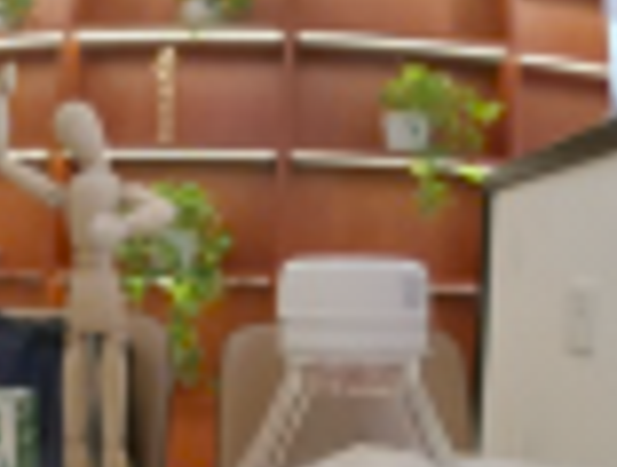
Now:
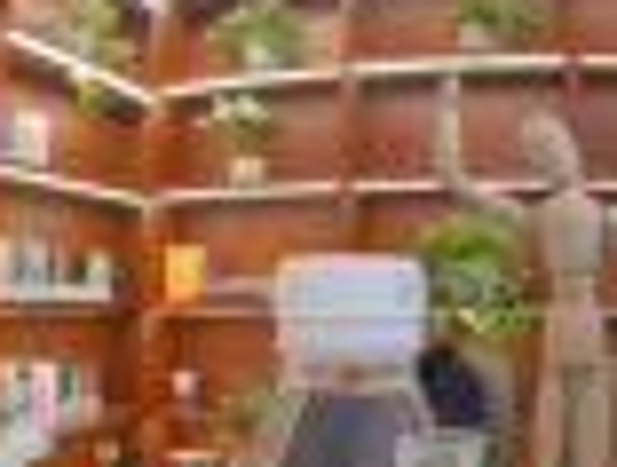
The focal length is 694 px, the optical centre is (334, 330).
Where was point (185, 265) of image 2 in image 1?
out of view
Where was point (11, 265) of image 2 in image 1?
out of view
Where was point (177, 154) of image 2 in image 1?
out of view
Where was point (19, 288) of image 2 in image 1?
out of view
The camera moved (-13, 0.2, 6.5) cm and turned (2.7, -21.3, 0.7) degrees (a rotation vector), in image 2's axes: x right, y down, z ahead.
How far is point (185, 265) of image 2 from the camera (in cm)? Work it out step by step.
Match in image 1: out of view, so can't triangulate
Depth by eye ≈ 253.5 cm
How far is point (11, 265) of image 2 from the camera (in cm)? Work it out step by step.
Match in image 1: out of view, so can't triangulate
Depth by eye ≈ 199.6 cm
